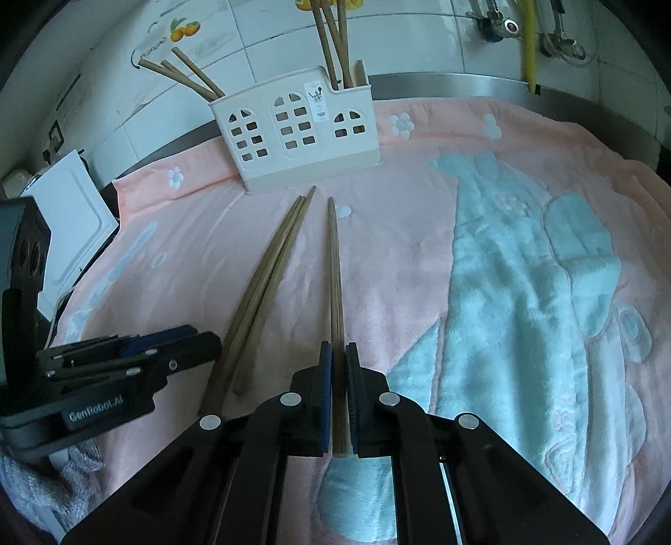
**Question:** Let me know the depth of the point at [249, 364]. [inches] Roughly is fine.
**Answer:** Close to 6 in.

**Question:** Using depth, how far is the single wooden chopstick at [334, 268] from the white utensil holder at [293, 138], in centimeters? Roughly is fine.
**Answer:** roughly 19 cm

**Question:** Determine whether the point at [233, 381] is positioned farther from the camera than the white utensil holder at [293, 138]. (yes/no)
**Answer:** no

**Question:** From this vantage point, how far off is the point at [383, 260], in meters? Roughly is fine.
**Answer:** It's about 0.19 m away.

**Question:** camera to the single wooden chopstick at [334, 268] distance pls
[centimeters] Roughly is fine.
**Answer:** 19 cm from the camera.

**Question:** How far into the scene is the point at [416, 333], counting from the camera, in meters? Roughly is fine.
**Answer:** Approximately 0.14 m.

